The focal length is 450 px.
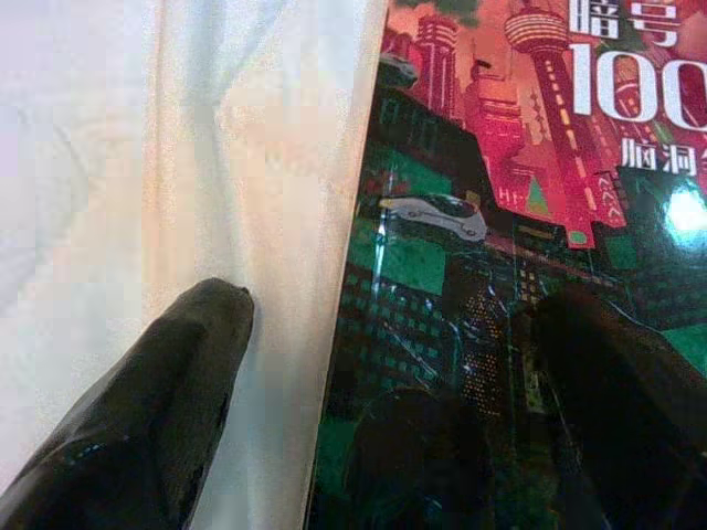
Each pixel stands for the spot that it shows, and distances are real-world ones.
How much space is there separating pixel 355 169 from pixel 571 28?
0.07 meters

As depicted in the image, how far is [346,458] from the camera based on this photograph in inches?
3.50

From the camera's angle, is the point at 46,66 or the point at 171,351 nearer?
the point at 171,351

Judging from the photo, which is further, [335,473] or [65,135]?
[65,135]

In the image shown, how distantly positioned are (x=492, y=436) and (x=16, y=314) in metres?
0.10

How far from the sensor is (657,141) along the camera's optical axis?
11.2 centimetres

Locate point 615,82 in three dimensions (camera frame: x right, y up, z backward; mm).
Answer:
(69, 49, -117)

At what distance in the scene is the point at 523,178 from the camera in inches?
4.36

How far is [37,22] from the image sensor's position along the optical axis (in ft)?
0.40

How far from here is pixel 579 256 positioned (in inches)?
4.14

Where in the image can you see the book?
(476, 221)

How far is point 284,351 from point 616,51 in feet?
0.39

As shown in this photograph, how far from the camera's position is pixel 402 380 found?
0.09 m

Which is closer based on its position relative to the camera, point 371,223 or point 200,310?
point 200,310

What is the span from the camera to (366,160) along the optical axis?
0.375 ft

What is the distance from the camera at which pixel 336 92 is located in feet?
0.39

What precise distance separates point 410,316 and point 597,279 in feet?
0.15

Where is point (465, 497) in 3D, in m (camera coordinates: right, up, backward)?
(0.021, -0.045, -0.086)
